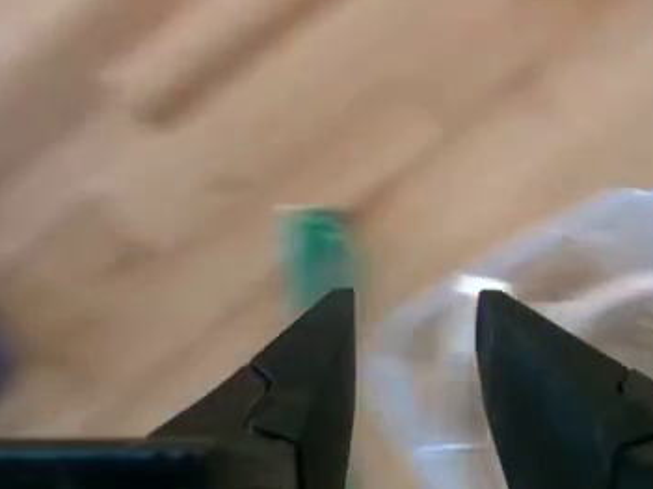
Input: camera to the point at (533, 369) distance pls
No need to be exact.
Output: Roughly 8 centimeters from the viewpoint.
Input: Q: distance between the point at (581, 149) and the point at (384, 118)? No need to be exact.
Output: Looks like 11 centimeters.
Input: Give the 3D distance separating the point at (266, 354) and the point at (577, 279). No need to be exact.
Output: Looks like 27 centimeters.
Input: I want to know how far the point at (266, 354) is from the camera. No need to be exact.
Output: Around 8 centimeters.
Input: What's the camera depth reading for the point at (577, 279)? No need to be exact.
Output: Somewhere near 31 centimeters.
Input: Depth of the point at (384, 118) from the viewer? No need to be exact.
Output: Looks like 32 centimeters.
